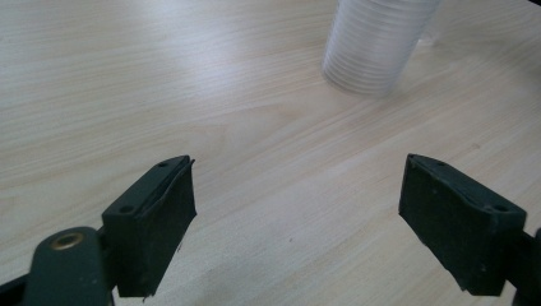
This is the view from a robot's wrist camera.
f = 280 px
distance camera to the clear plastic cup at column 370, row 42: 20.5 centimeters
